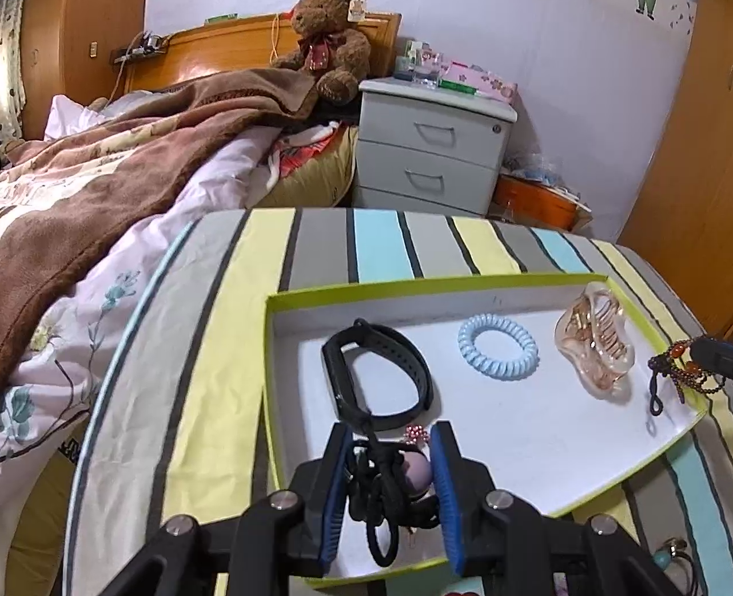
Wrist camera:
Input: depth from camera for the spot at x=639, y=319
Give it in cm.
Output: Its depth is about 22 cm.
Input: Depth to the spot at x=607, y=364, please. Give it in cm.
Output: It's 18 cm away.
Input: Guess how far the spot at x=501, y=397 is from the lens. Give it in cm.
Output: Maybe 19 cm.
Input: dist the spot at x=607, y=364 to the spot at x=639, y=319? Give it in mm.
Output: Somewhere around 89 mm.
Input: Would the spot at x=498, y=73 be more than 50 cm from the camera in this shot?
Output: yes
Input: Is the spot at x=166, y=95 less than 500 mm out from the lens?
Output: no
